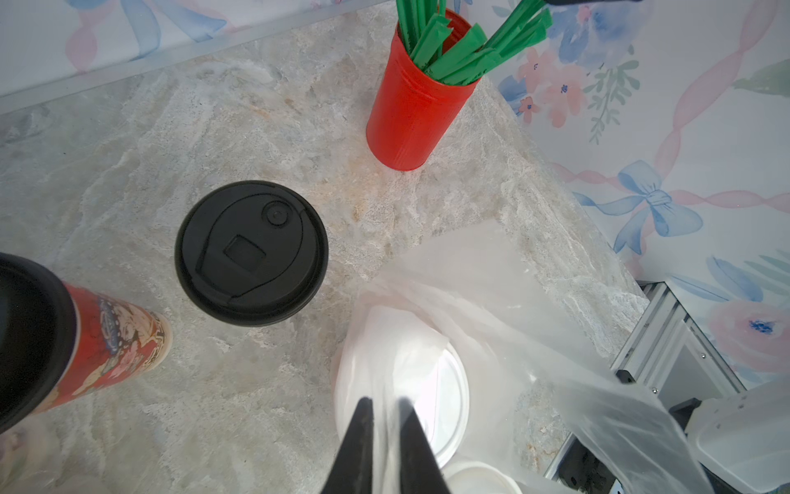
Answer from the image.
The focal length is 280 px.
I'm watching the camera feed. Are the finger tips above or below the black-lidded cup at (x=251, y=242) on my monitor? Below
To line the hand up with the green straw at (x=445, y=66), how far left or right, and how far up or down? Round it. 2 inches to the right, 5 inches up
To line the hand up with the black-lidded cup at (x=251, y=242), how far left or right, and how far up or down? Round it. 3 inches to the left, 1 inch up
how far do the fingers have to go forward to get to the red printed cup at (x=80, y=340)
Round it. 2 inches
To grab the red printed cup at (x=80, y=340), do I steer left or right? Left
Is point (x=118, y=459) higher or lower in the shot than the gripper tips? Lower
